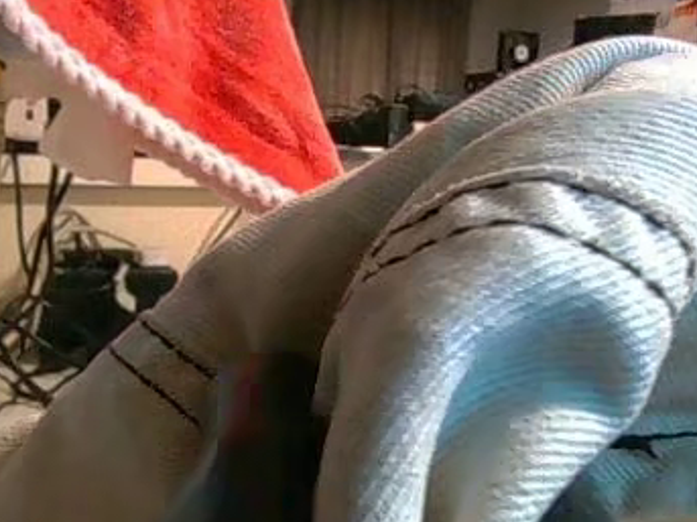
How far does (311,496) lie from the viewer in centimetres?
6.2

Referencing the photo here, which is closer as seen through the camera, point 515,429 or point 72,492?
point 515,429

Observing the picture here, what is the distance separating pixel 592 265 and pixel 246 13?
0.310 meters

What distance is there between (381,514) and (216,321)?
0.054 m

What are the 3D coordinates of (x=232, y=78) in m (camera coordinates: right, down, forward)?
(-0.048, -0.074, 0.340)

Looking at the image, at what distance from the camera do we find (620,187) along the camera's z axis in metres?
0.065

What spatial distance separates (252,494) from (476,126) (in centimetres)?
4.7

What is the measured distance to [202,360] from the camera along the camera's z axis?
0.105 metres

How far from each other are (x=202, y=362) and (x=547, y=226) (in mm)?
55

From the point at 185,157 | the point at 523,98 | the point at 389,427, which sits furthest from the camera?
the point at 185,157

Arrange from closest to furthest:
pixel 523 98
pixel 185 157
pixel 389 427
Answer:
pixel 389 427
pixel 523 98
pixel 185 157

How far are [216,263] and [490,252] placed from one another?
55 mm

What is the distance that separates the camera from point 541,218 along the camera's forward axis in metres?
0.064

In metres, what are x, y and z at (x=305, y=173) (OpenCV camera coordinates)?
(-0.019, -0.036, 0.347)

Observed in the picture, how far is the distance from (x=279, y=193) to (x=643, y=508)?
0.261 metres

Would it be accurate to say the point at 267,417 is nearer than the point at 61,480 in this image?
Yes

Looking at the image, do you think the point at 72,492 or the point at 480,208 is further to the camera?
the point at 72,492

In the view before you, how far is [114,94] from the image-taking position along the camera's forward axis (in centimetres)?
30.3

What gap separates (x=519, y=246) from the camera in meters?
0.062

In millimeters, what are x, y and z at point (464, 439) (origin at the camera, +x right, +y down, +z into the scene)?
(8, 13, 61)

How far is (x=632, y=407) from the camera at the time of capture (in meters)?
0.063

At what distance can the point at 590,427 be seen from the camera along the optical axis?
62 mm

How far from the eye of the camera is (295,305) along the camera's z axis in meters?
0.099
